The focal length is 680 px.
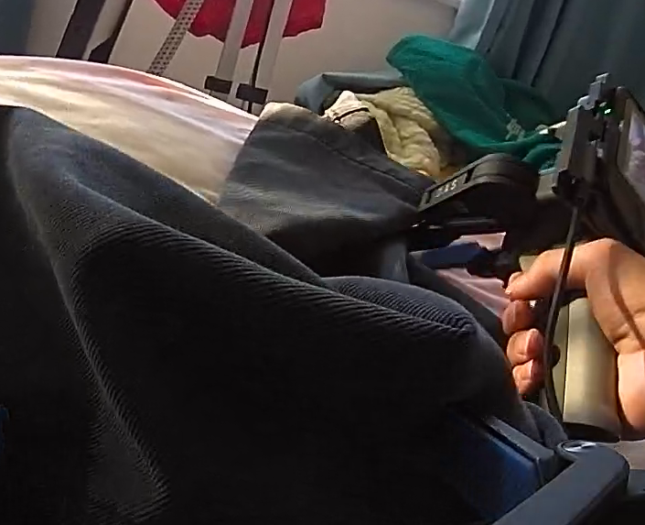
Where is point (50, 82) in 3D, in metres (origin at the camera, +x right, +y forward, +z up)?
(-0.202, 0.469, 0.135)

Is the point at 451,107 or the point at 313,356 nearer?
the point at 313,356

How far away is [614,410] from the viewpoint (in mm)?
294

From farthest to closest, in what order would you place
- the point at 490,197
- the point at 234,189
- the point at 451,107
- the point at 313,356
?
the point at 451,107, the point at 234,189, the point at 490,197, the point at 313,356

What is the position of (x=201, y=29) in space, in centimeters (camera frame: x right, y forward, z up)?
(-22.7, 125.4, 45.2)

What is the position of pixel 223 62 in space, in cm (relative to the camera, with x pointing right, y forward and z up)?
(-18.3, 125.1, 38.1)

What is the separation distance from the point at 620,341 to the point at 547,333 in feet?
0.120

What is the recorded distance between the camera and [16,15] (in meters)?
1.506

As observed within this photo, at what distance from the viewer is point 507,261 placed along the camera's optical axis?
0.386 m

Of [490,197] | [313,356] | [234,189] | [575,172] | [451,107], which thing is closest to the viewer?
[313,356]

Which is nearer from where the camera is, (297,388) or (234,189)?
(297,388)

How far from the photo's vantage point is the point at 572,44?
165.7 centimetres

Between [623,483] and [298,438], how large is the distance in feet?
0.220

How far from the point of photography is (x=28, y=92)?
0.442 metres

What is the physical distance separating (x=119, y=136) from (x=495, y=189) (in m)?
0.248

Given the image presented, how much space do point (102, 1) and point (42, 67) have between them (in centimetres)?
44.3

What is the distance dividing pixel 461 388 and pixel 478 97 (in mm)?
1483

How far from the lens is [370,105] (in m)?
1.479

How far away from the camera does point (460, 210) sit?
383 mm

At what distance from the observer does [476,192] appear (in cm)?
36.9

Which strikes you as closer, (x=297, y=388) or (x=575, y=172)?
(x=297, y=388)

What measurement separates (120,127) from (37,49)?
137.8 centimetres

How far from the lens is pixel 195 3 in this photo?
3.532 ft
